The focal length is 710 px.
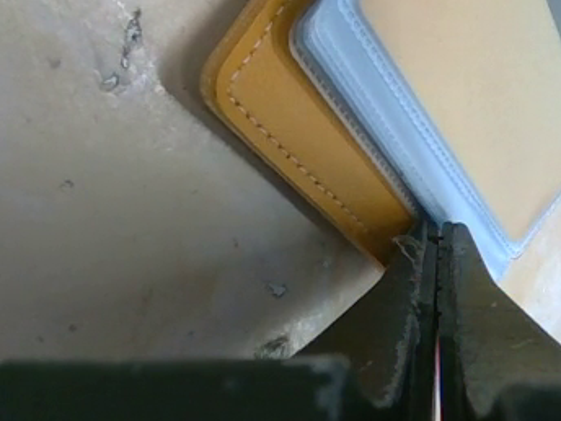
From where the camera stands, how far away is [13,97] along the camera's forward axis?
0.093 meters

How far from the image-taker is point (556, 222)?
7.70 inches

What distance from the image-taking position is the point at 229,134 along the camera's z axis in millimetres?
114

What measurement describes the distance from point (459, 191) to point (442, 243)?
0.054 ft

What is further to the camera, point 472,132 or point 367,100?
point 472,132

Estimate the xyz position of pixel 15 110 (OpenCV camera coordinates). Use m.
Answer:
(-0.032, -0.013, 0.094)

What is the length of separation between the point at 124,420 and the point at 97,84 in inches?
2.78

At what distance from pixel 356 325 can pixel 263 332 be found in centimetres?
4.3

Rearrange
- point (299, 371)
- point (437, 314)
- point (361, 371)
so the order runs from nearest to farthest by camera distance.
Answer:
point (299, 371) → point (361, 371) → point (437, 314)

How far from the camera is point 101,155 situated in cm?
10.3

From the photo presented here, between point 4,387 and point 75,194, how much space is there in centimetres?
6.7

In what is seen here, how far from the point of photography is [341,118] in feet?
0.390

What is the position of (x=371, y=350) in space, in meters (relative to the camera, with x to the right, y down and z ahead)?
(0.011, 0.016, 0.084)

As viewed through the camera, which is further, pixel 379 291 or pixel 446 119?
pixel 446 119

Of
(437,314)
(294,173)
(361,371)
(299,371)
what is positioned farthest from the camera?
(294,173)

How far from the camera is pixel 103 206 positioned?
0.105 m

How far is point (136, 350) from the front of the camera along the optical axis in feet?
0.384

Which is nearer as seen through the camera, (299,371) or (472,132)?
(299,371)

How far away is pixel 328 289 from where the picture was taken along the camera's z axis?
0.461 feet

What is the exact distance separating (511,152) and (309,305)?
55 millimetres

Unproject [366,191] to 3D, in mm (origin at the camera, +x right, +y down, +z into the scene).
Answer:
(16, -3, 129)

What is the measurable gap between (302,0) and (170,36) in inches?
0.81

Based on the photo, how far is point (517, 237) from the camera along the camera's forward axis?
0.163 metres
